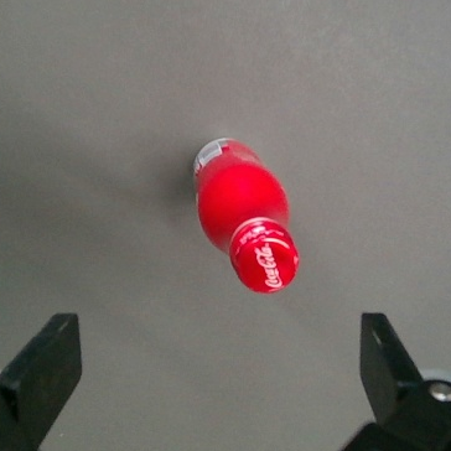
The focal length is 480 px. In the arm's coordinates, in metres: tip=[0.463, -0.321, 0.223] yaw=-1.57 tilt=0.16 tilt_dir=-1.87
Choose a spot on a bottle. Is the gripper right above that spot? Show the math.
Bottle: pixel (240, 197)
Spot straight below the gripper: (197, 223)
Offset right in the image ~ 0.020 m
Offset up in the image ~ 0.020 m
Image right, in the arm's axes = (cos(yaw), sin(yaw)) = (cos(-1.57), sin(-1.57)) = (0.001, -1.000)
Image up, in the arm's axes = (-sin(yaw), cos(yaw)) = (1.000, 0.001)
Move = offset right * image right + offset up * image up = 0.020 * (0.001, -1.000) + 0.020 * (1.000, 0.001) = (0.020, -0.020) m
New position = tip + move = (0.463, -0.321) + (0.020, -0.020) = (0.483, -0.341) m
Length of the move = sqrt(0.020**2 + (-0.020)**2) = 0.028 m
Lined up (within 0.02 m)? 0.028 >= 0.02, so no
